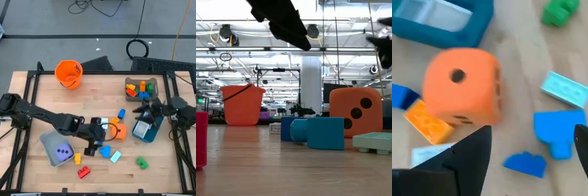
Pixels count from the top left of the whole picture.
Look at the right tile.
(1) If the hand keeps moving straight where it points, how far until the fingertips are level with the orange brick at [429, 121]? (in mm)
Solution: around 121 mm
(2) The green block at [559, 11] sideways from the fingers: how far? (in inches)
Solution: right 2.4 in
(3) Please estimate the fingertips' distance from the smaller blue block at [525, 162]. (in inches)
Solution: around 4.3 in
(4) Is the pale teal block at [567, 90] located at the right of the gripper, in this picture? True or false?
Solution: true
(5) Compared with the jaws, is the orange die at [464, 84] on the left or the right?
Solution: left
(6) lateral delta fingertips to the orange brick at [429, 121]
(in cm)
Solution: left 12.9 cm
